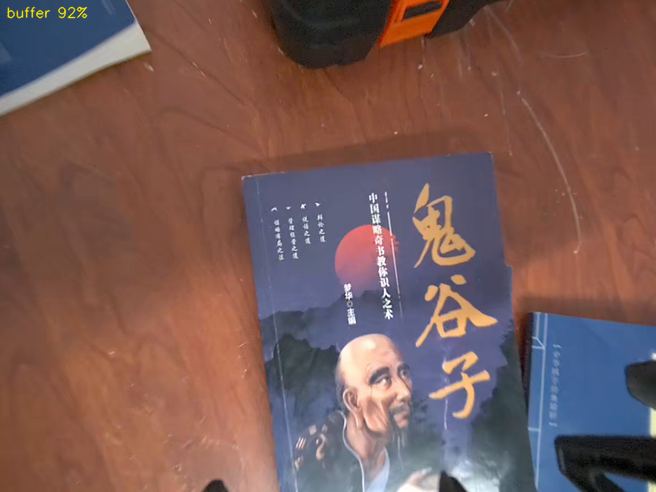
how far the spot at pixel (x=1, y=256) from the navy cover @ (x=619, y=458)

29.5 centimetres

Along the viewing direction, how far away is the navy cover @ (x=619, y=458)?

About 11.8 centimetres from the camera.

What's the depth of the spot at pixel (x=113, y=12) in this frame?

I'd estimate 21.3 centimetres.

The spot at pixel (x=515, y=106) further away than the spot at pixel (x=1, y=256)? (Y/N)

Y

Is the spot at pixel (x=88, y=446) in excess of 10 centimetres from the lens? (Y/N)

Y

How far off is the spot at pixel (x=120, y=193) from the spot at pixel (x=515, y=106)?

26.1 centimetres

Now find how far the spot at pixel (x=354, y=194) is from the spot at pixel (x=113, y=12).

Around 16.0 centimetres.

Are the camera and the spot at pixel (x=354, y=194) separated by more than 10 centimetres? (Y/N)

Y

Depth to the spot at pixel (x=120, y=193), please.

Close to 21.5 centimetres.

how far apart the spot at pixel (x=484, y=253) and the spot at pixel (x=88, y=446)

Best guess: 24.8 centimetres.

